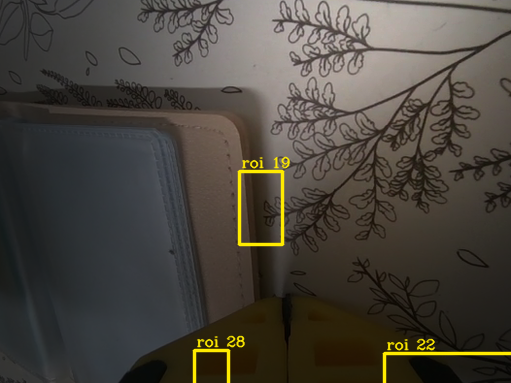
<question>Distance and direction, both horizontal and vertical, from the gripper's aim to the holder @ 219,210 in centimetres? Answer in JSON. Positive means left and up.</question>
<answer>{"left_cm": 1.5, "up_cm": 2.7}</answer>
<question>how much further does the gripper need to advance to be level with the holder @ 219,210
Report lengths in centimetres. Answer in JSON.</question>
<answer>{"result_cm": 0.5}</answer>
